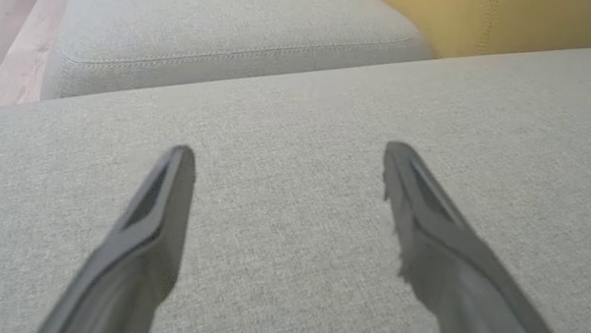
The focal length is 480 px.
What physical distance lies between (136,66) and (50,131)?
0.844 feet

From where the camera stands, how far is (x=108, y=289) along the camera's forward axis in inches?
2.77

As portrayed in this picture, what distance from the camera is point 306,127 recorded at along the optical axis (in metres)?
0.372

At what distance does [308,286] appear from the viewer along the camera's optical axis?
0.251 m

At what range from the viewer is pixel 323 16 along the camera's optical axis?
0.711 m

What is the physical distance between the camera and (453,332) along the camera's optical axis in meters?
0.077

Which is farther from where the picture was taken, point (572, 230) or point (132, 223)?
point (572, 230)

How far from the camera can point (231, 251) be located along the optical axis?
0.871 ft

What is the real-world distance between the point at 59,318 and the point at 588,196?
331 mm

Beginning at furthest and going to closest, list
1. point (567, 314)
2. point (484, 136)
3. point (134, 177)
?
point (484, 136)
point (134, 177)
point (567, 314)

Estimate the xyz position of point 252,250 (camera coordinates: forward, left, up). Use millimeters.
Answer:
(266, 23, -44)

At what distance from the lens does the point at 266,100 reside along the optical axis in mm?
412

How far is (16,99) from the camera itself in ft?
3.908

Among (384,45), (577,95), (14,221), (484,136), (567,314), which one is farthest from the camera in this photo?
(384,45)

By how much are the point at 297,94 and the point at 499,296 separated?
36.2 centimetres

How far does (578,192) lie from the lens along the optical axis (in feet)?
1.043

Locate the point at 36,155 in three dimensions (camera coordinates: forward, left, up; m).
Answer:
(0.336, 0.182, 0.007)

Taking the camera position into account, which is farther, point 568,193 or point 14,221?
point 568,193

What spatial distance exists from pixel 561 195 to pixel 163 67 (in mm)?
474

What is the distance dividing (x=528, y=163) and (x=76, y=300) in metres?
0.335

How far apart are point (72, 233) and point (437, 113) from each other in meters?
0.281

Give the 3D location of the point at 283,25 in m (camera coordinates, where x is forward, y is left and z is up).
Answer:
(0.681, 0.019, 0.205)

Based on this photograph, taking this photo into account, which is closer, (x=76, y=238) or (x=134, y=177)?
(x=76, y=238)
